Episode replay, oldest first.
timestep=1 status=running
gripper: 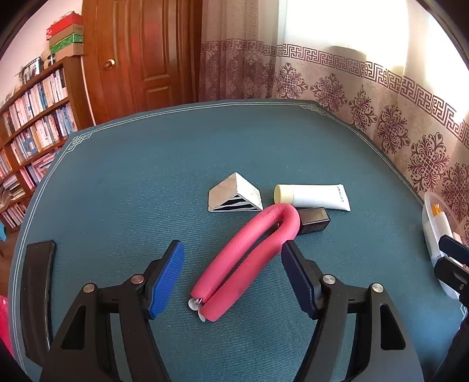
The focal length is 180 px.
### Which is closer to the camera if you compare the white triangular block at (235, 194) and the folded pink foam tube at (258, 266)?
The folded pink foam tube

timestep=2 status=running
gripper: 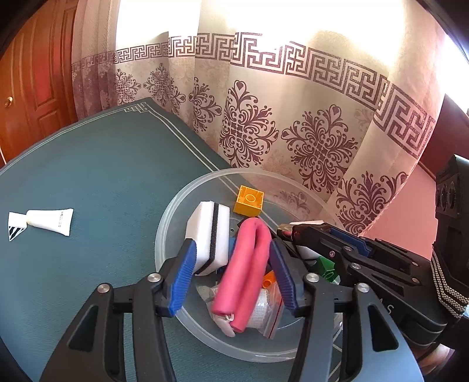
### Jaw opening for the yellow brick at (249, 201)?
33 mm

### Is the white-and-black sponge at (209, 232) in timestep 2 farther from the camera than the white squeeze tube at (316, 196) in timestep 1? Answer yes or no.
No

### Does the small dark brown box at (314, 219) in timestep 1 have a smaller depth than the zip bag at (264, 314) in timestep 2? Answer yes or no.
No

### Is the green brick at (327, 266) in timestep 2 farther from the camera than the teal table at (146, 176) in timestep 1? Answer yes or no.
No

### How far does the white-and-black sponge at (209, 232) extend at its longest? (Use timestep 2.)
68 mm

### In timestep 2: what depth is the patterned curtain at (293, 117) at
241 mm

